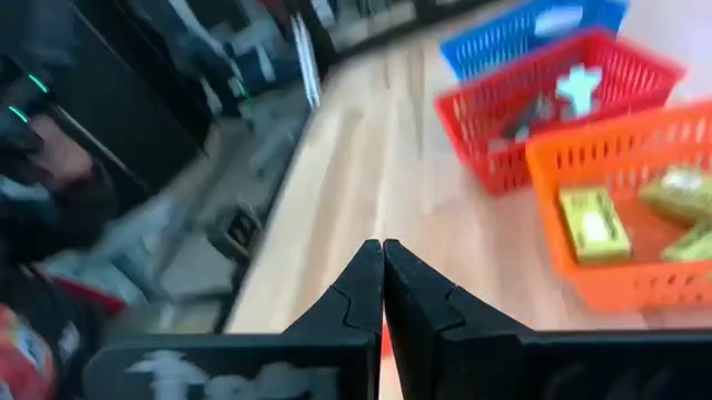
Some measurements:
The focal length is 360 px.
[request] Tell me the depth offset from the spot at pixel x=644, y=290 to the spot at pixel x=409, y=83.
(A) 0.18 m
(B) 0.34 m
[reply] B
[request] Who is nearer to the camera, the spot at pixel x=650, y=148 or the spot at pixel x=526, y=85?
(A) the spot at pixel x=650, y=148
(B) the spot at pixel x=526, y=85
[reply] A
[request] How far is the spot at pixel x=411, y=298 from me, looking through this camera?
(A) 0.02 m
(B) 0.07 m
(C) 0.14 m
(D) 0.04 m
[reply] B
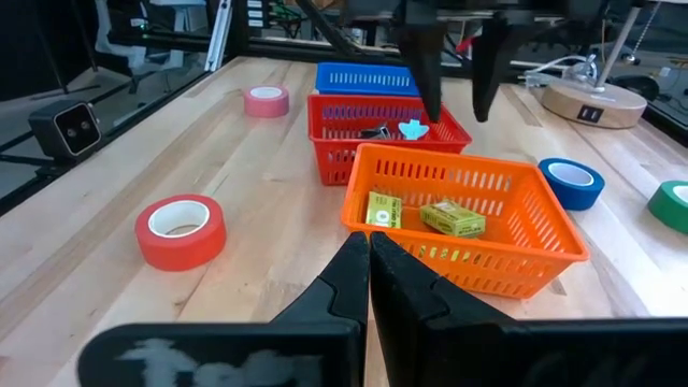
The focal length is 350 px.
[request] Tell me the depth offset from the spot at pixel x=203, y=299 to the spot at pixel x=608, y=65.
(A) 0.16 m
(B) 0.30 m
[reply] B
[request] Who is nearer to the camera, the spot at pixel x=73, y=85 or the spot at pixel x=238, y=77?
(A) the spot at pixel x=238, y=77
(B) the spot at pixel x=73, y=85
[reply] A
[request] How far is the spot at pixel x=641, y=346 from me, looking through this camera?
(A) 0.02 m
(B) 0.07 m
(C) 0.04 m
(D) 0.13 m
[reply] C
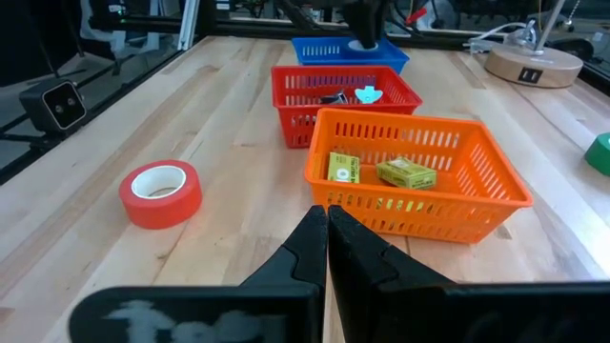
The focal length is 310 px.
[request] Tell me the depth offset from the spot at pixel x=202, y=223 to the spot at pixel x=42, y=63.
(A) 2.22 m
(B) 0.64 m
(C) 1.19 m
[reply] A
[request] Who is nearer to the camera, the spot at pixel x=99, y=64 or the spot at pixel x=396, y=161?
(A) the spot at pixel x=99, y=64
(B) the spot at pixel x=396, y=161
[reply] B
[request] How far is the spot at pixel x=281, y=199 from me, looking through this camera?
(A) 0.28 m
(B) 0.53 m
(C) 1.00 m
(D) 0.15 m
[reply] A
